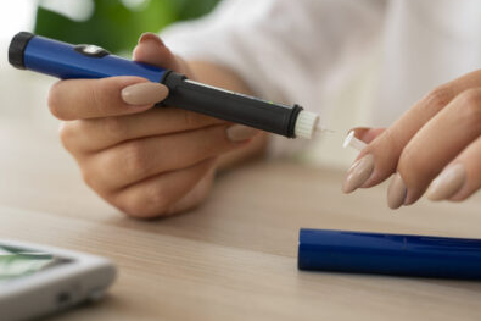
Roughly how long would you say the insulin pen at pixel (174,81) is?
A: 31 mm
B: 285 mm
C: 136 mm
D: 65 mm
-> C
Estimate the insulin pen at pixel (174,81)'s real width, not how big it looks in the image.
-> 14 mm
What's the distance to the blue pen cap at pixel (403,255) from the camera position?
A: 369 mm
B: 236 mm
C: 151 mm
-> A
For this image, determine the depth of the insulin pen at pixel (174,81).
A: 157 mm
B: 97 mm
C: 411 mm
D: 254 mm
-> C
